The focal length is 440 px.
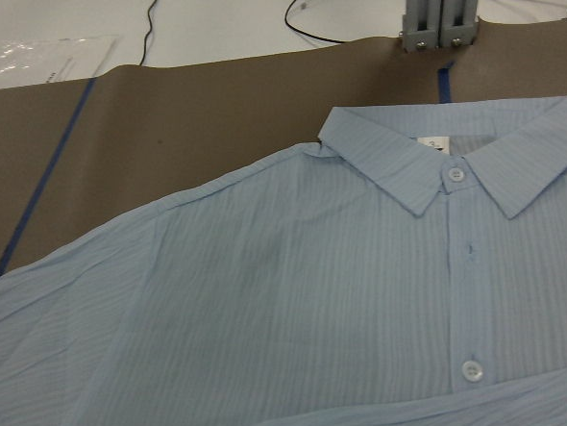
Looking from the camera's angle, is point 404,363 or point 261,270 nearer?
point 404,363

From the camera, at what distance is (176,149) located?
44.0 cm

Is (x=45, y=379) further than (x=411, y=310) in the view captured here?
Yes

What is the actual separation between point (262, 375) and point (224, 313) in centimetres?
5.6

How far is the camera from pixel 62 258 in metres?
0.394

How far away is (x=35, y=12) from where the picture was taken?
0.902 metres

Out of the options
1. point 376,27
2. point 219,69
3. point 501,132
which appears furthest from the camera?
point 376,27

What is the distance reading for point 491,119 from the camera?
14.76 inches

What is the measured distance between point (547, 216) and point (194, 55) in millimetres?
564

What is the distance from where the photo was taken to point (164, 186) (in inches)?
16.42

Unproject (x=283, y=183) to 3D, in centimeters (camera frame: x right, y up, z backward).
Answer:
(0.0, 2.6, -38.7)

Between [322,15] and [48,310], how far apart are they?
557mm

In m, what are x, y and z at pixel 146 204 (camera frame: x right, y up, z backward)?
(-0.125, 0.008, -0.408)

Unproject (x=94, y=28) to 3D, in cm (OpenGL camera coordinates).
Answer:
(-34.6, 33.9, -81.4)

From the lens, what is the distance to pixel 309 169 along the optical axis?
0.389 meters

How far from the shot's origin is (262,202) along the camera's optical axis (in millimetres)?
381

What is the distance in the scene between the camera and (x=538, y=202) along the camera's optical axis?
0.326m

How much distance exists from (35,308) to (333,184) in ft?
0.884

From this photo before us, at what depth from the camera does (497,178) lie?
0.343 meters

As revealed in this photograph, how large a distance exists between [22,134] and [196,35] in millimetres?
336

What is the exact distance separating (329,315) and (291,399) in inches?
2.38

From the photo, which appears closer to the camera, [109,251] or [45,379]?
[45,379]

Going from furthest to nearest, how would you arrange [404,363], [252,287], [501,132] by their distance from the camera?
1. [501,132]
2. [252,287]
3. [404,363]
